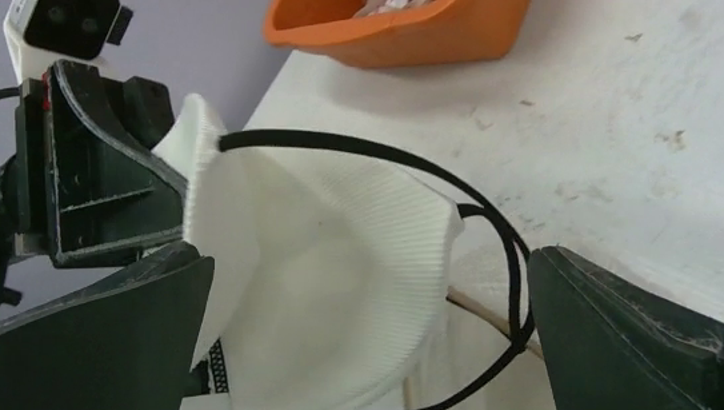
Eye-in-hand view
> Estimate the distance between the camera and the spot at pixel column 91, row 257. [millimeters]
266 millimeters
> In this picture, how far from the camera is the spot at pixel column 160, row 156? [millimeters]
263 millimeters
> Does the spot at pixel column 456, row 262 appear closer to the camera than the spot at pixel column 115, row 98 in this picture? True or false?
false
